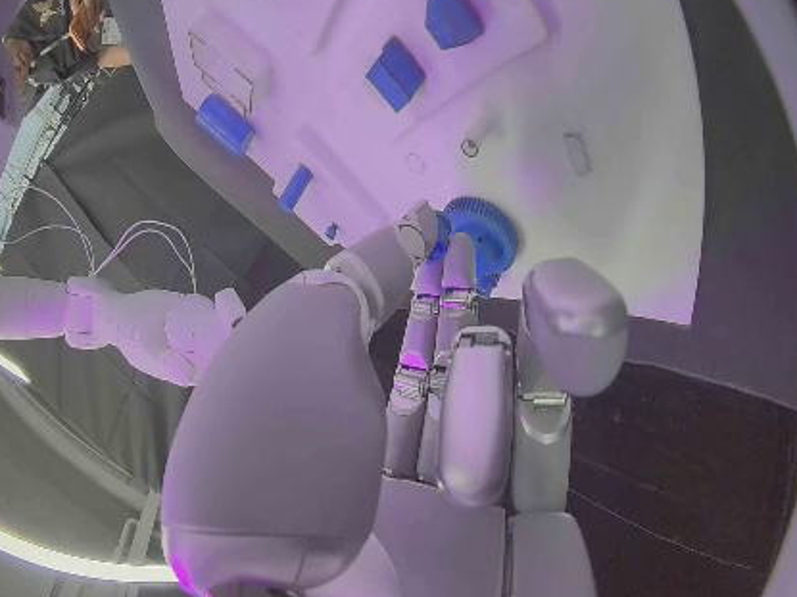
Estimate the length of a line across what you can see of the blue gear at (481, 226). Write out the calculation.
Actual size ~ 5.1 cm
Opposite edges: (469, 198), (502, 272)
Size in pixels = sqrt((502 - 469)**2 + (272 - 198)**2) = 81 px
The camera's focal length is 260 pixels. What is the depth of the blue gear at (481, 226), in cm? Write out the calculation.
Distance from the camera = focal length * actual size / size in pixels = 260 * 5.1 / 81 = 16.4 cm
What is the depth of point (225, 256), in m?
1.156
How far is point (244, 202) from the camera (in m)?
0.582
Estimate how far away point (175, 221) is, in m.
1.021
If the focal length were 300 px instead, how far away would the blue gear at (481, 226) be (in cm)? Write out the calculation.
Distance from the camera = focal length * actual size / size in pixels = 300 * 5.1 / 81 = 18.9 cm
